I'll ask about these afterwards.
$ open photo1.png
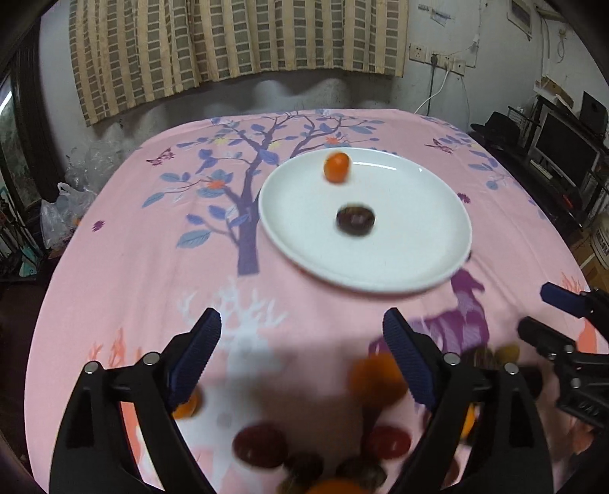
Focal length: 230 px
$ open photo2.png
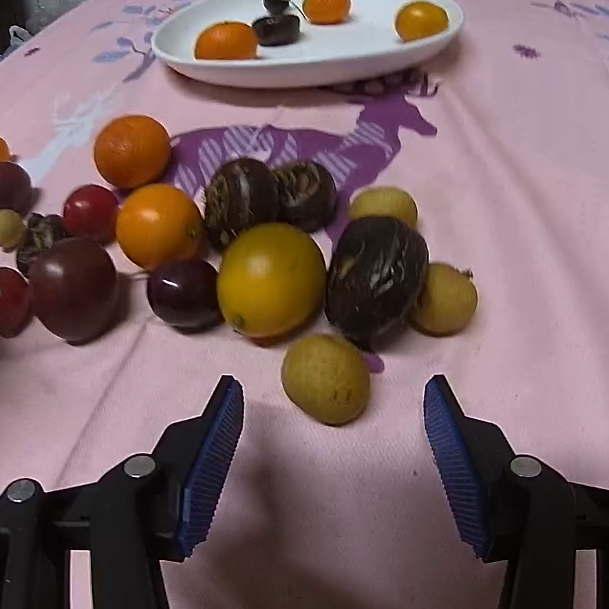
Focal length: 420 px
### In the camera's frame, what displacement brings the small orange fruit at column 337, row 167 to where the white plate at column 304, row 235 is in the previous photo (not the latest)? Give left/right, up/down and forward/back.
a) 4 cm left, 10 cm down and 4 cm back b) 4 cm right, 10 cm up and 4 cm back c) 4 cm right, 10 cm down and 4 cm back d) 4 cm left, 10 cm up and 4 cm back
a

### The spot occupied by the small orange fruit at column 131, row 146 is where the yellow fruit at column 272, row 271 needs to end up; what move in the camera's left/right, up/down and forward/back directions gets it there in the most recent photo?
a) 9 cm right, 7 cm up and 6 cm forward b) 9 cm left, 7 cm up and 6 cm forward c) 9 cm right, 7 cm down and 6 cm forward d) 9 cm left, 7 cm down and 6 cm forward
b

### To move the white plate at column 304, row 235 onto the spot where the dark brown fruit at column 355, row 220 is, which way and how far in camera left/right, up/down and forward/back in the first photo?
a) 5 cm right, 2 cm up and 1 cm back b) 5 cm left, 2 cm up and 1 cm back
a

